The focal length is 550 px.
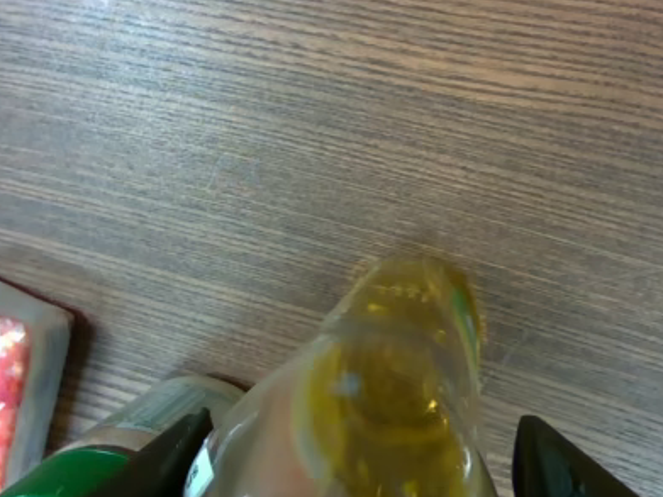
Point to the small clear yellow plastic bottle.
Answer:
(394, 379)

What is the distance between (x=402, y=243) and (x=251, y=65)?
0.082 m

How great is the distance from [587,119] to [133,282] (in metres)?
0.173

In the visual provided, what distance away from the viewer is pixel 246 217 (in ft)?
0.661

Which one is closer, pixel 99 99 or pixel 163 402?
pixel 163 402

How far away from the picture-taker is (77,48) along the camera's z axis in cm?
20.9

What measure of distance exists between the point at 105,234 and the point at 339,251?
0.092m

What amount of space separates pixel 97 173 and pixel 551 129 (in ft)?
0.543

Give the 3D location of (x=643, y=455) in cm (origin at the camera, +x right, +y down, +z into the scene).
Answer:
(10.5, 7.0, 17.9)

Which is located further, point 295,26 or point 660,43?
point 295,26

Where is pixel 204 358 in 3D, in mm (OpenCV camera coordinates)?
(-48, 42, 213)

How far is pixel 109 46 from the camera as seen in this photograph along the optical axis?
0.206m

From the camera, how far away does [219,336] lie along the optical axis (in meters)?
0.210

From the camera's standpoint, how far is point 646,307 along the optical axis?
17.3 centimetres

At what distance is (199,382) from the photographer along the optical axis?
20.3cm

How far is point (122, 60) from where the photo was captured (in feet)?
0.674

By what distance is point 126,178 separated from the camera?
211 millimetres

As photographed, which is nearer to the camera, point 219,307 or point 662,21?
point 662,21
